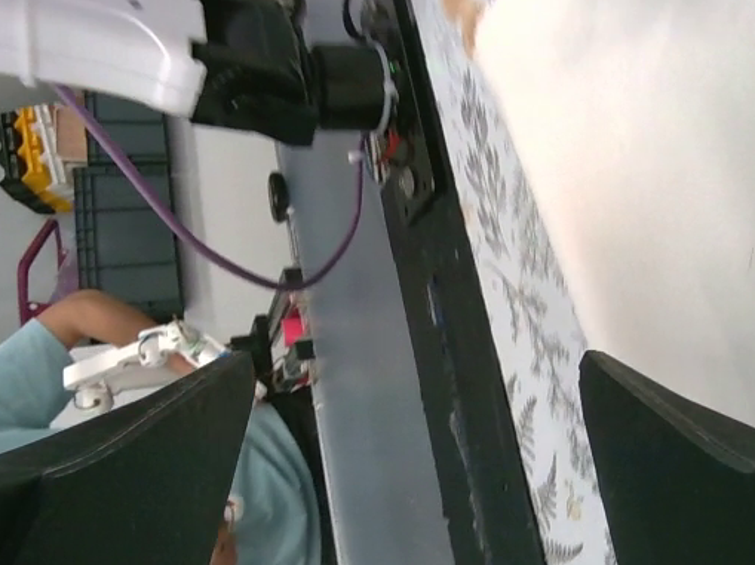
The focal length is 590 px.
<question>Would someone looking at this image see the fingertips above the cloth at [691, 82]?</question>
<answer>No.</answer>
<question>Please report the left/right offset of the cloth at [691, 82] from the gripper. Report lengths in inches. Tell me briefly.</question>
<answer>3.6 in to the right or so.</answer>
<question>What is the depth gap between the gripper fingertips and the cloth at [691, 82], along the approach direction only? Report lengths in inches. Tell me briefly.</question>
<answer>Roughly 3.8 in ahead of the tips.</answer>
